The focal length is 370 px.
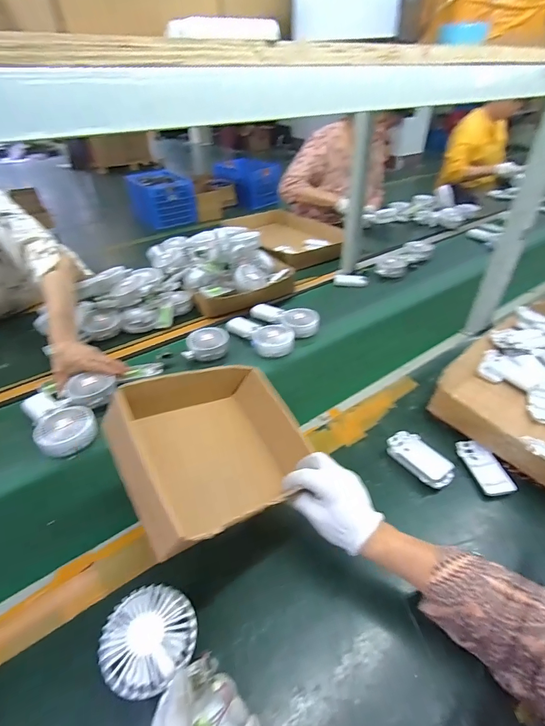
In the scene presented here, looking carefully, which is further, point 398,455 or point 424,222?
point 424,222

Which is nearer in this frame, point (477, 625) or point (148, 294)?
point (477, 625)

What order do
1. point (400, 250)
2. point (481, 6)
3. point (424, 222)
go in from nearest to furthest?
point (481, 6) → point (400, 250) → point (424, 222)

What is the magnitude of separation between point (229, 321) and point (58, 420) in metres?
0.448

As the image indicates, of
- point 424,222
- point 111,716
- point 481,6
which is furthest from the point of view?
point 424,222

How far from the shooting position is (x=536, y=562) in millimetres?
486

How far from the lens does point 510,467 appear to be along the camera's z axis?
0.582 meters

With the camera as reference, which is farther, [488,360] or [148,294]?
[148,294]

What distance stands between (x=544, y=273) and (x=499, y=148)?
1.161 metres

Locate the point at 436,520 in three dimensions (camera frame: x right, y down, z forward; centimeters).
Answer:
(23.8, 22.8, 53.2)

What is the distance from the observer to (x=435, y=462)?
573 millimetres

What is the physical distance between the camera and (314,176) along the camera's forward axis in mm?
1498

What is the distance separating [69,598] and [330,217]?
152.4cm

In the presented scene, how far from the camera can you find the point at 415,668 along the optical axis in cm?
39.5

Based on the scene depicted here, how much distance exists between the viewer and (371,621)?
430 millimetres

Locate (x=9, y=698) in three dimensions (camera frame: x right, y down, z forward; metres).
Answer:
(-0.275, 0.351, 0.383)

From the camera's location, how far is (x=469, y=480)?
22.46 inches

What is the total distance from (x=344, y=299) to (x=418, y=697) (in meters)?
0.938

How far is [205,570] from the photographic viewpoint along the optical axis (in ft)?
1.531

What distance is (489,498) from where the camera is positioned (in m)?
0.554

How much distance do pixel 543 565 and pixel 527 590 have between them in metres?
0.176

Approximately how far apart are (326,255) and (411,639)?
3.292 feet

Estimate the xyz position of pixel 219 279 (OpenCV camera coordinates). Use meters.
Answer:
(-0.149, -0.234, 1.019)
